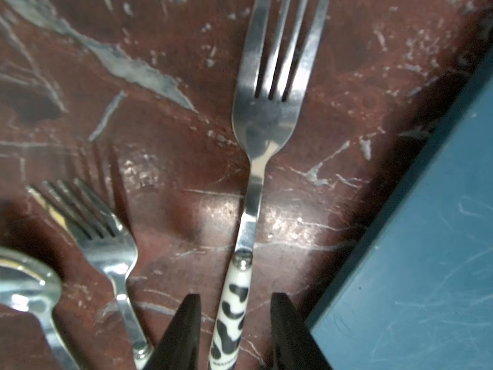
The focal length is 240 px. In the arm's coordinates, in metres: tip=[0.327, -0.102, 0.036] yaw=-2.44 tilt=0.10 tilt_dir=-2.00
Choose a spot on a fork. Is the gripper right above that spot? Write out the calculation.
Fork: pixel (265, 110)
Spot straight below the gripper: (233, 281)
Gap right in the picture ≈ 0.011 m
Gap up in the picture ≈ 0.068 m
Picture right, in the arm's axes = (cos(yaw), sin(yaw)) = (cos(-2.44), sin(-2.44)) = (-0.764, -0.645)
Picture up, in the arm's axes = (-sin(yaw), cos(yaw)) = (0.645, -0.764)
Move = gap right * picture right + gap up * picture up = 0.011 * (-0.764, -0.645) + 0.068 * (0.645, -0.764) = (0.035, -0.059) m
Target = tip + move = (0.327, -0.102) + (0.035, -0.059) = (0.362, -0.161) m
Distance to move = sqrt(0.035^2 + (-0.059)^2) = 0.069 m
Lined up (within 0.02 m)? 0.069 >= 0.02, so no
